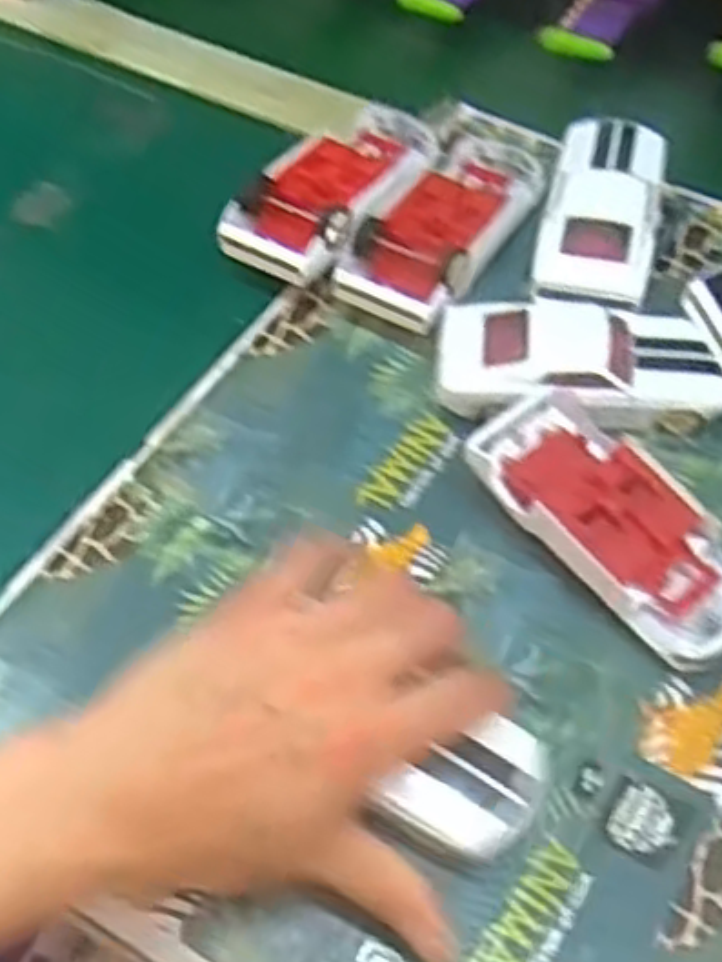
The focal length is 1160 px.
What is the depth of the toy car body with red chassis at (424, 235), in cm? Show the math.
Edges: (504, 144), (369, 313)
True size ≈ 10.6 cm
Size in the image = sqrt((504 - 369)^2 + (313 - 144)^2) = 216 px
Depth = focal length * true size / size in the image = 1160 * 10.6 / 216 = 56.9 cm
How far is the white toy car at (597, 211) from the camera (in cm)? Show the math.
Edges: (612, 117), (588, 300)
True size ≈ 9.1 cm
Size in the image = sqrt((612 - 588)^2 + (300 - 117)^2) = 185 px
Depth = focal length * true size / size in the image = 1160 * 9.1 / 185 = 57.1 cm
